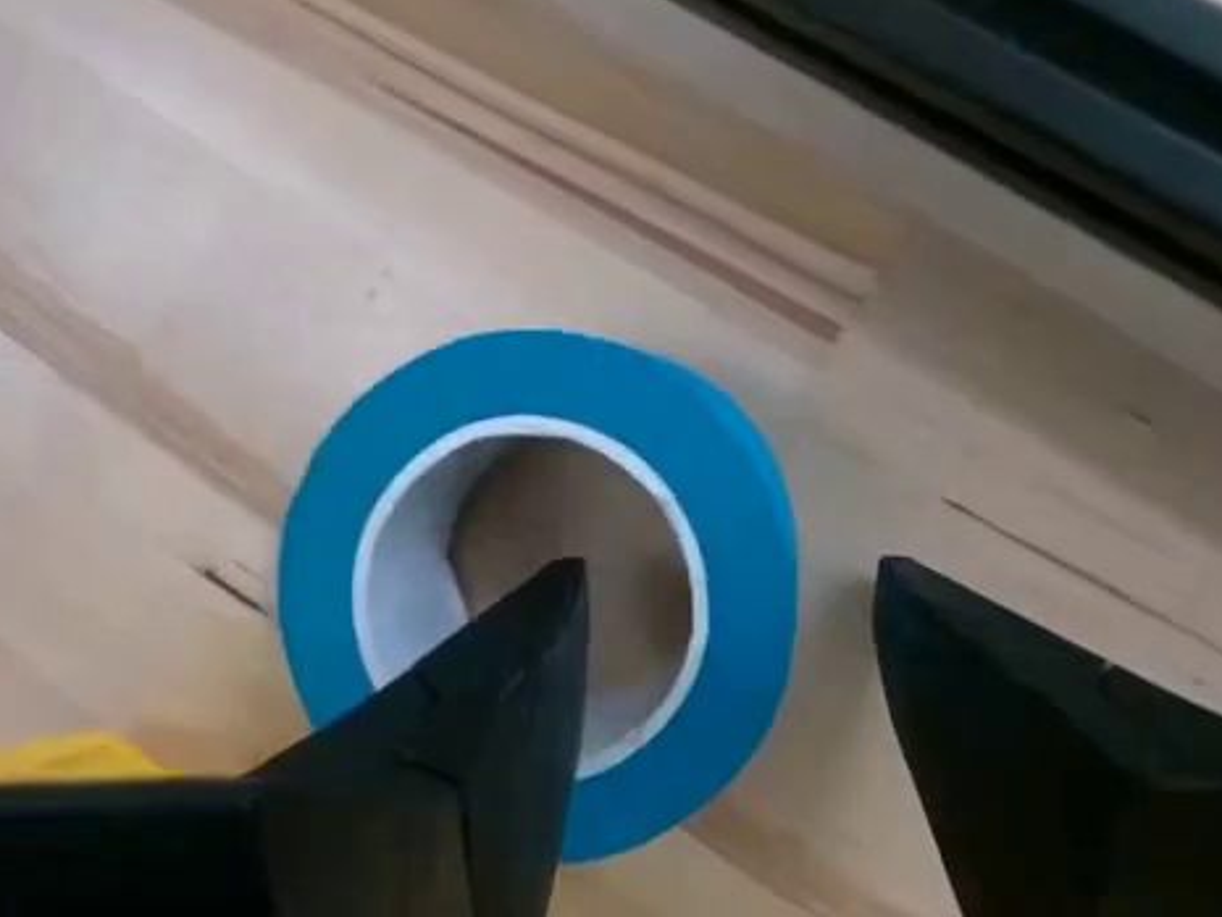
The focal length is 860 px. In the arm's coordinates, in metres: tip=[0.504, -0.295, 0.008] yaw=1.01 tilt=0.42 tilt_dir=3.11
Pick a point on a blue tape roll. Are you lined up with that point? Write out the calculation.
Blue tape roll: pixel (750, 560)
Spot straight below the gripper: (741, 591)
Offset right in the picture ≈ 0.003 m
Offset up in the picture ≈ 0.005 m
Picture right, in the arm's axes = (cos(yaw), sin(yaw)) = (cos(1.01), sin(1.01)) = (0.532, 0.847)
Picture up, in the arm's axes = (-sin(yaw), cos(yaw)) = (-0.847, 0.532)
Move = offset right · picture right + offset up · picture up = 0.003 · (0.532, 0.847) + 0.005 · (-0.847, 0.532) = (-0.003, 0.005) m
Goal = tip + move = (0.504, -0.295) + (-0.003, 0.005) = (0.501, -0.290) m
Length of the move = √((-0.003)² + 0.005²) = 0.006 m
Lined up (within 0.02 m)? 0.006 < 0.02, so yes
